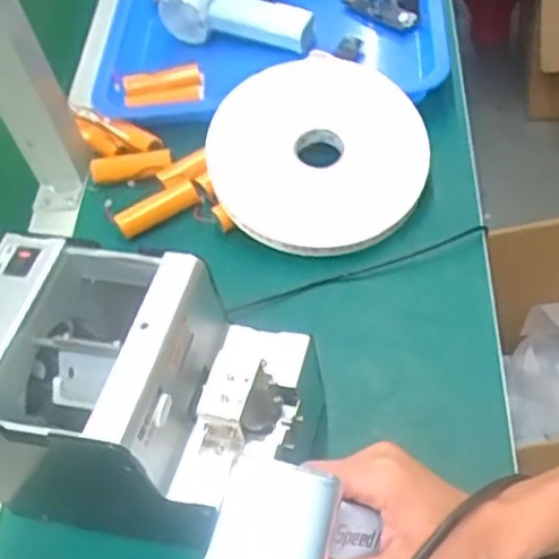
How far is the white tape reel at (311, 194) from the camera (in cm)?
62.7
